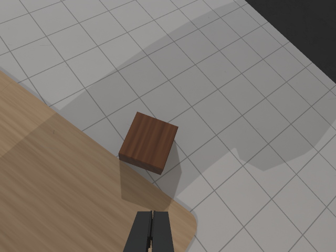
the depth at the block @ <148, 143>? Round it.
18 centimetres
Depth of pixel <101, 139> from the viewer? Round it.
20 centimetres
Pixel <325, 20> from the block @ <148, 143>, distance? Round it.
187 centimetres
